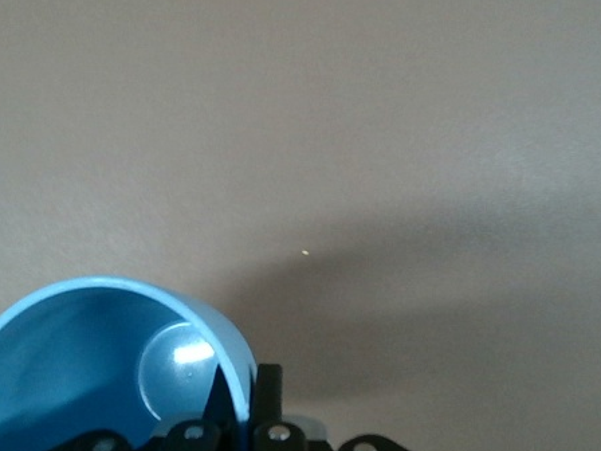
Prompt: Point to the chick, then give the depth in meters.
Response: This photo doesn't show any chick.

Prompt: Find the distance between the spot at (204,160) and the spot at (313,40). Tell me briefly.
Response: 0.093 m or so.

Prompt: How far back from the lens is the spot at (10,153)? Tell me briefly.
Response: 0.281 m or so.

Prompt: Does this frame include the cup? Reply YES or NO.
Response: YES

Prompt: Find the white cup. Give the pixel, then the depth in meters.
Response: I don't see any white cup in this image.

